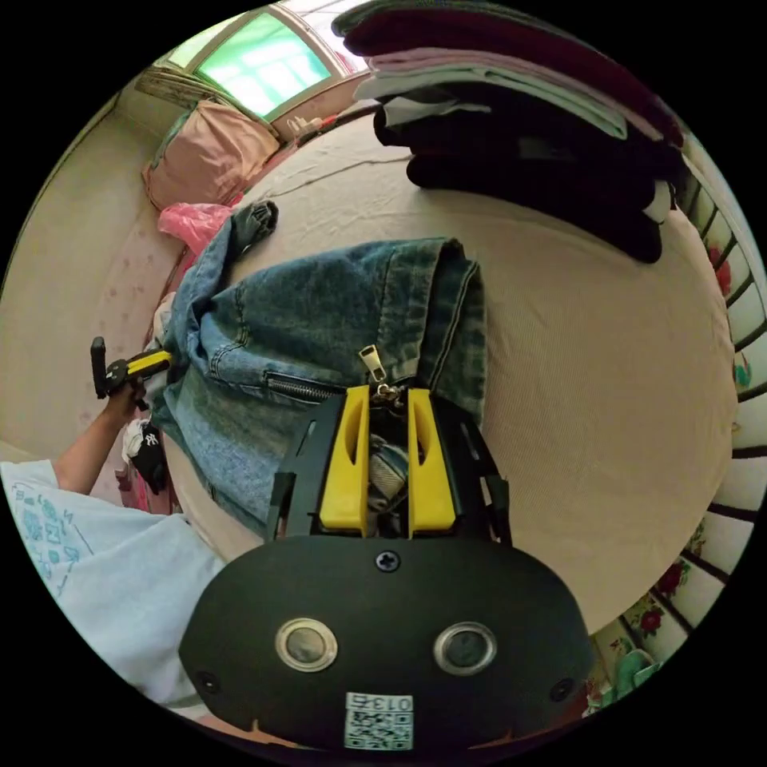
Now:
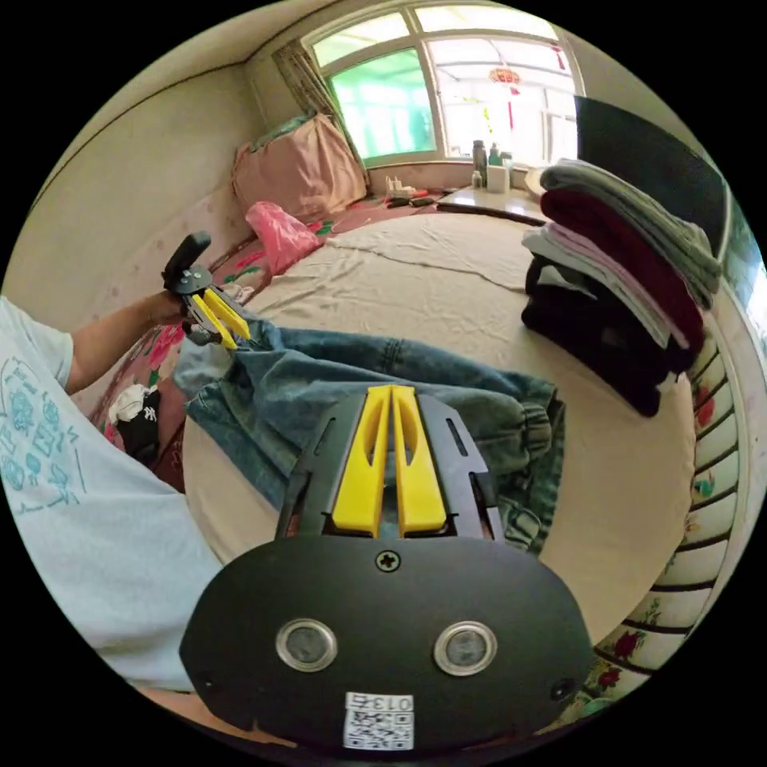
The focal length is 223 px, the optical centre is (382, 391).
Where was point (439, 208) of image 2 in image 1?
[337, 123]
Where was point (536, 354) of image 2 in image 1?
[441, 214]
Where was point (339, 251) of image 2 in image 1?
hidden
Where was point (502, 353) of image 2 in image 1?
[385, 230]
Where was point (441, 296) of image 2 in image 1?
[321, 204]
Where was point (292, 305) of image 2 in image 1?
hidden
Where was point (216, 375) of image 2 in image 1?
[164, 382]
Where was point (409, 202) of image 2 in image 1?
[318, 132]
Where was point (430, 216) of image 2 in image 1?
[326, 135]
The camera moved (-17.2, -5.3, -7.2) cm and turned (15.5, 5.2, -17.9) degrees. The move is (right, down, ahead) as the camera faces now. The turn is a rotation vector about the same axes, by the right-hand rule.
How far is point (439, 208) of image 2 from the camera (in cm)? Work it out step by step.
Match in image 1: (337, 123)
Lens distortion: too large to triangulate
Estimated depth ~ 75.5 cm
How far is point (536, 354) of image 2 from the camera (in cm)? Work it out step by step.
Match in image 1: (441, 214)
Lens distortion: too large to triangulate
Estimated depth ~ 33.3 cm
